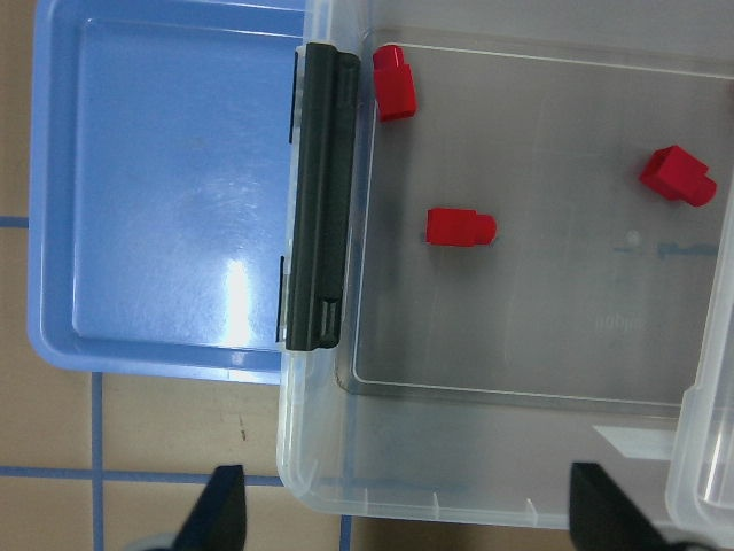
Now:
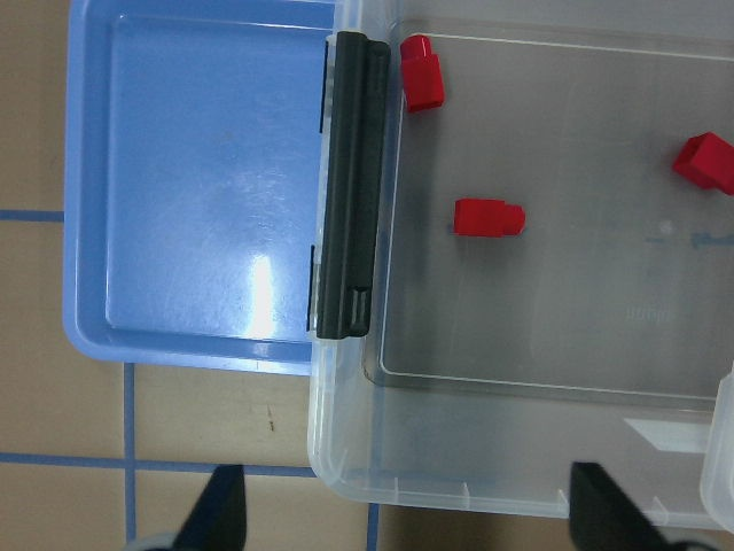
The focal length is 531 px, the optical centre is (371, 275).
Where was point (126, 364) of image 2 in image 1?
[94, 373]
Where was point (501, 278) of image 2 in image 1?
[473, 286]
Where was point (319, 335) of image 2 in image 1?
[288, 347]
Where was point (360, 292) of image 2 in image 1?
[330, 303]
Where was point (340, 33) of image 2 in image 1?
[309, 45]
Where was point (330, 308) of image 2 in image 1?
[300, 319]
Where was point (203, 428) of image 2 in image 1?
[173, 438]
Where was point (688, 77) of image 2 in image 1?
[655, 90]
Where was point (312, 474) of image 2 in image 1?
[282, 485]
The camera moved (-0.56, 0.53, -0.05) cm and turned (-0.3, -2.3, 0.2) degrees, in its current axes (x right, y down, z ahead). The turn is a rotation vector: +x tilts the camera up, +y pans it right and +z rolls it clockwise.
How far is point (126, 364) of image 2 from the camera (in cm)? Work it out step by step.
Same point in image 1: (94, 373)
Lens distortion: small
Without the rotation = (94, 373) rotated by (0.3, 2.3, -0.2) degrees = (121, 369)
Shift in x = 121 - 126 = -5 px, too small to triangulate
Depth by eye ≈ 50.2 cm
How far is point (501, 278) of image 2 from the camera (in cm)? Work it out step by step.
Same point in image 1: (473, 286)
Lens distortion: small
Without the rotation = (473, 286) rotated by (0.3, 2.3, -0.2) degrees = (495, 283)
Shift in x = 495 - 501 = -6 px, too small to triangulate
Depth by eye ≈ 48.8 cm
